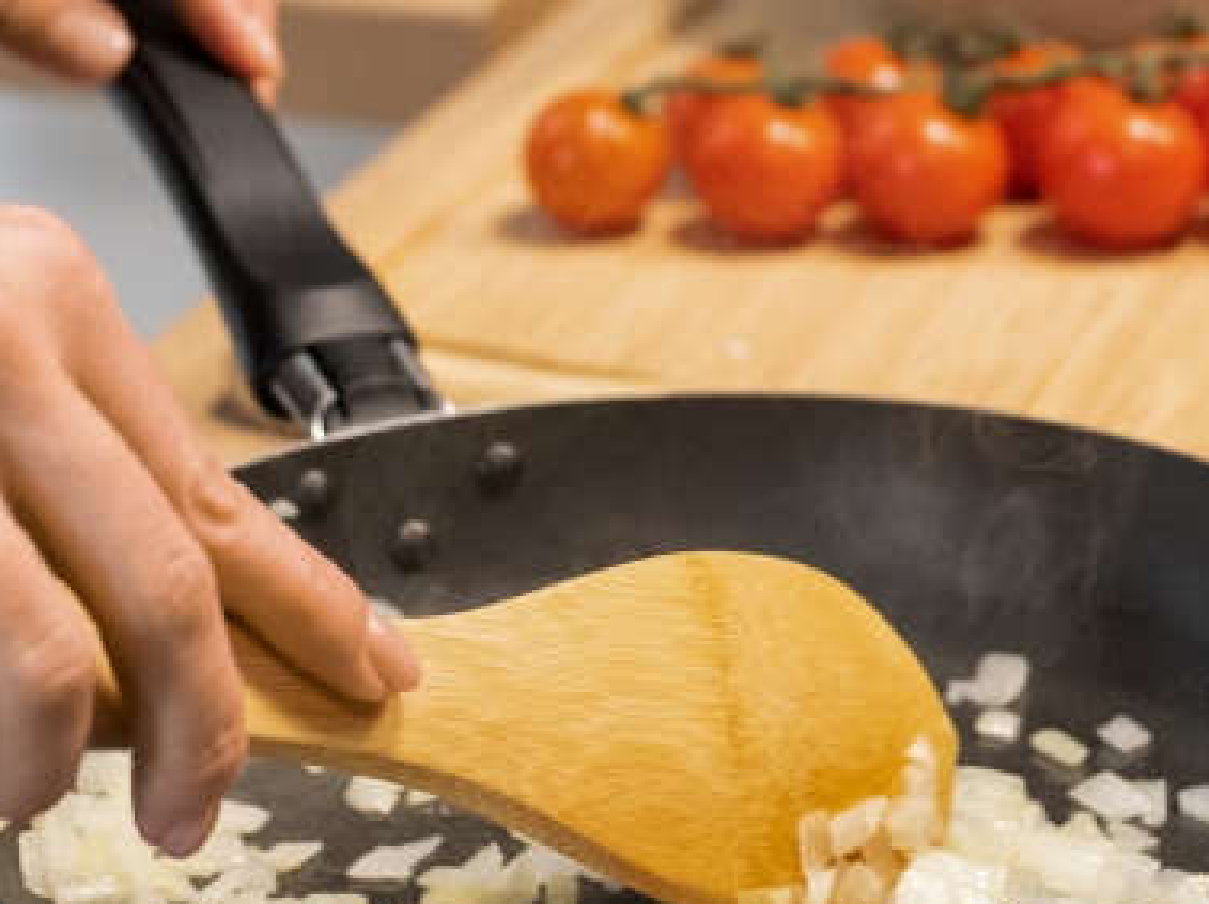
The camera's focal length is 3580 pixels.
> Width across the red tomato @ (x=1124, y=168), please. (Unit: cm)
3.9 centimeters
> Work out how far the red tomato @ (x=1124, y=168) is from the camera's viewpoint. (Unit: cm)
80.8 centimeters
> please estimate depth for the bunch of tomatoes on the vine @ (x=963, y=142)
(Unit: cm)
82.0 centimeters
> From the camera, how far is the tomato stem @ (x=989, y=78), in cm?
83.7 centimeters
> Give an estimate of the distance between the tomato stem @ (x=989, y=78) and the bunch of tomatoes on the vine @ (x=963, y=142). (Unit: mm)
25 millimeters
